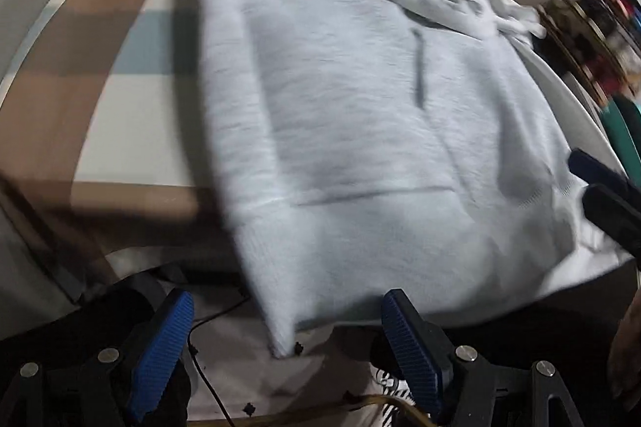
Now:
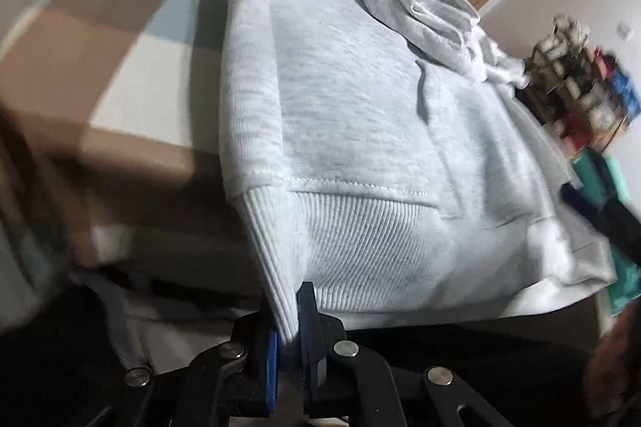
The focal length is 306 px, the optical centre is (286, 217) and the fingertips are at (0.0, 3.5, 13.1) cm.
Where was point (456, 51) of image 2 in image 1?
[456, 10]
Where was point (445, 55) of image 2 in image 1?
[444, 17]
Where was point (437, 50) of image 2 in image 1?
[434, 13]
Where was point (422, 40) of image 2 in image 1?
[416, 4]
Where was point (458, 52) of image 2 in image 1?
[458, 11]
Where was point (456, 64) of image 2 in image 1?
[458, 23]
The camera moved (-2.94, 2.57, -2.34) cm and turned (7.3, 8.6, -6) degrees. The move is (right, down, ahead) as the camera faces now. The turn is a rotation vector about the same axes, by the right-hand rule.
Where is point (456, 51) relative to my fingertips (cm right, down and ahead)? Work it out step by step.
Match in image 1: (456, 10)
Lens distortion: too large to triangulate
Estimated depth ≈ 20.3 cm
Right of the camera ≈ 14.6 cm
Down from the camera ≈ -14.2 cm
Offset = (right, down, depth) − fingertips = (14.6, -14.2, 20.3) − (0.0, 3.5, 13.1) = (14.6, -17.7, 7.2) cm
Is that point where the fingertips would close? no
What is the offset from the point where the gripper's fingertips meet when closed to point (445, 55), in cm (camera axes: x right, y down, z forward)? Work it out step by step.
Match in image 1: (444, 17)
Lens distortion: too large to triangulate
Estimated depth ≈ 19.5 cm
Right of the camera ≈ 12.8 cm
Down from the camera ≈ -12.9 cm
Offset = (right, down, depth) − fingertips = (12.8, -12.9, 19.5) − (0.0, 3.5, 13.1) = (12.8, -16.4, 6.4) cm
Is that point where the fingertips would close? no
